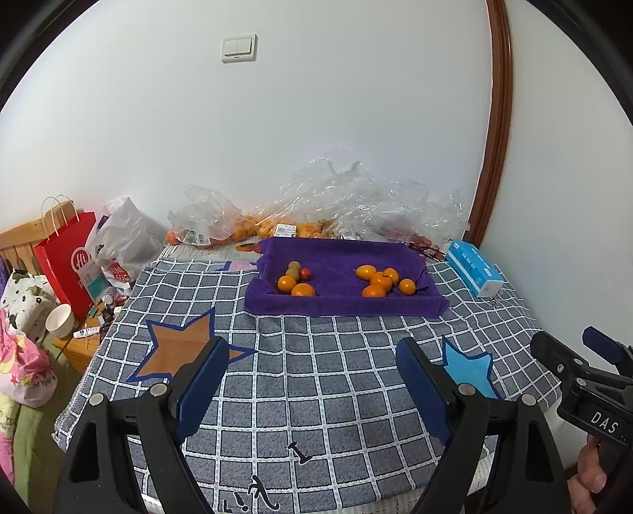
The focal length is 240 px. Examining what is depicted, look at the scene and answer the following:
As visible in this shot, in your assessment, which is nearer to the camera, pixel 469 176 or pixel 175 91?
pixel 175 91

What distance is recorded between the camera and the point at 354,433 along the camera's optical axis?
242mm

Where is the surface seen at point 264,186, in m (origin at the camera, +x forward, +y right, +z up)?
(0.623, -0.129, 0.242)

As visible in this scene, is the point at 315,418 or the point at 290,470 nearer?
the point at 290,470

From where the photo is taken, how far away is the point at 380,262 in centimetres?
55.7

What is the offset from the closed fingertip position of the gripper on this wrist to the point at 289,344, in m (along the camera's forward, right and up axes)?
(0.220, -0.033, -0.069)

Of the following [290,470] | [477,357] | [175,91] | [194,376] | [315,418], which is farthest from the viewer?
[175,91]

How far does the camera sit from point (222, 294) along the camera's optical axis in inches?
16.77

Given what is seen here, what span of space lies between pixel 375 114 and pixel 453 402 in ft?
2.208

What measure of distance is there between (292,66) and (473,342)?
0.729 m

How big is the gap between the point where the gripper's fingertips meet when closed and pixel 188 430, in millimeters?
82

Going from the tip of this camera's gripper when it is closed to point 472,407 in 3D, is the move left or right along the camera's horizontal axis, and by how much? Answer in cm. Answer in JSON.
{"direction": "right", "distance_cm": 5.4}

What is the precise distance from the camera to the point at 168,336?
1.070 ft

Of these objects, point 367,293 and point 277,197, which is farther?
point 277,197

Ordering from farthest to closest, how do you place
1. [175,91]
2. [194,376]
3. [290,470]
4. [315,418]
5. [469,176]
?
1. [469,176]
2. [175,91]
3. [315,418]
4. [290,470]
5. [194,376]

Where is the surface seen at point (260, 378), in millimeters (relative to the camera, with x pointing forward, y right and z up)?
(291, -68, -134)

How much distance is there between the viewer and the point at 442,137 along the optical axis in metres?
0.565

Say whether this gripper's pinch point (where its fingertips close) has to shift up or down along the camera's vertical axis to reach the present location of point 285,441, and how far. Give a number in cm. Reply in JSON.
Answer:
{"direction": "down", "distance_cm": 15.4}

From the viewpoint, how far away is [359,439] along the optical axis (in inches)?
9.29

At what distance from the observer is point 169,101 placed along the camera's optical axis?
1.442 ft

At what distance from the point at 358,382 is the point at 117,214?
64.9cm

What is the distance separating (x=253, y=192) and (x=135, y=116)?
44.5 centimetres

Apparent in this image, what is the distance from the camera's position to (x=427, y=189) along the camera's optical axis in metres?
0.476

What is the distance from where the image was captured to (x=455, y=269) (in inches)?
21.14

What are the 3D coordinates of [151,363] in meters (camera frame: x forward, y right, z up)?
(0.280, -0.233, -0.128)

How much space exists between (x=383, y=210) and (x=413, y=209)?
7.2 centimetres

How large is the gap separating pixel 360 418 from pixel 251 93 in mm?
699
